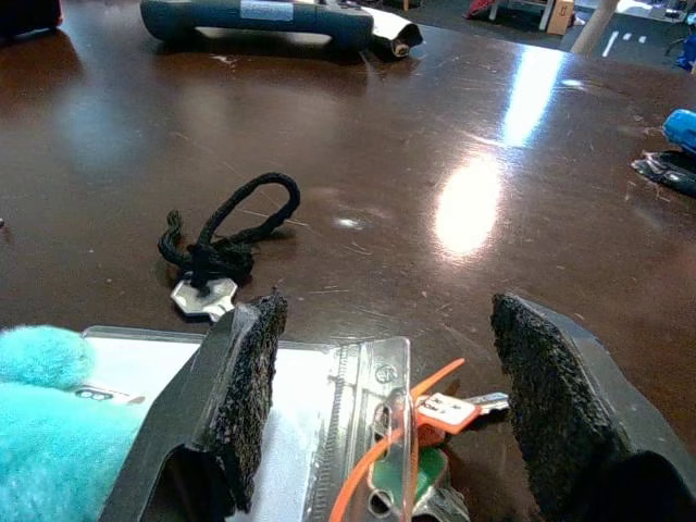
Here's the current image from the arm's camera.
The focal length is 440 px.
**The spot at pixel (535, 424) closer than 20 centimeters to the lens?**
yes

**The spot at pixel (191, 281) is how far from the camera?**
about 16.7 centimeters

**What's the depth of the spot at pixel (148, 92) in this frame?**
about 32.2 centimeters

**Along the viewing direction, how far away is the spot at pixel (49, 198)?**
about 21.0 centimeters

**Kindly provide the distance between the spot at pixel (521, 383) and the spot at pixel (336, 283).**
about 9.8 centimeters

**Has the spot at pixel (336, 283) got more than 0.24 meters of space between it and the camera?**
no

